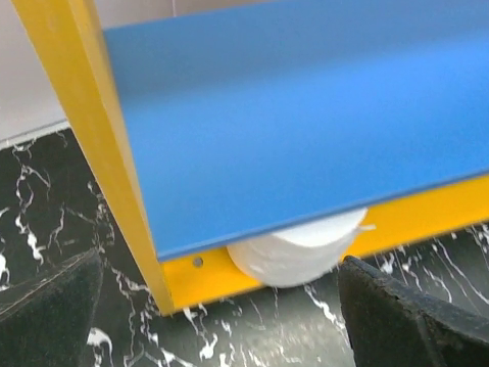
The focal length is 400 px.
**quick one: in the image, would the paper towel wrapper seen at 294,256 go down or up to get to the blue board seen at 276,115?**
up

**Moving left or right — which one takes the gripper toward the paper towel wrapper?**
right

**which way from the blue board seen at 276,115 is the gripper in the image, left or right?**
left

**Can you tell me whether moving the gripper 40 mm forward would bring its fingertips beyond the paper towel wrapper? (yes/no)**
no

